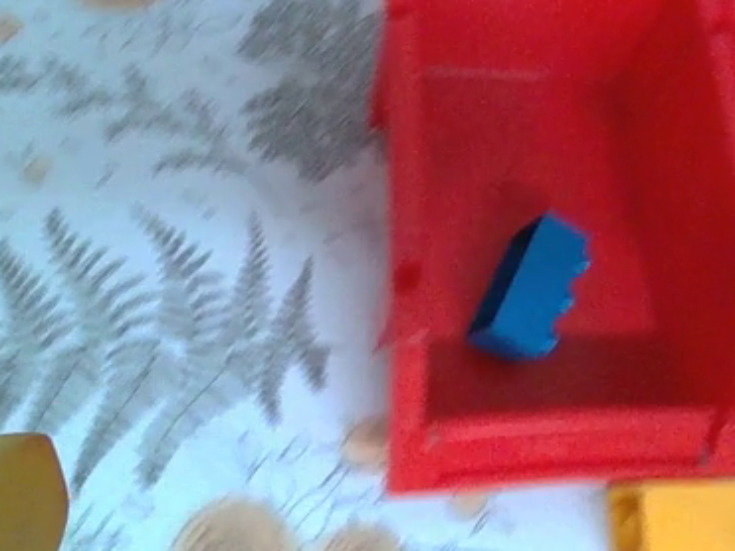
1. how far r the fingers from the orange brick
Report lengths in cm. Format: JSON
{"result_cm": 18.6}
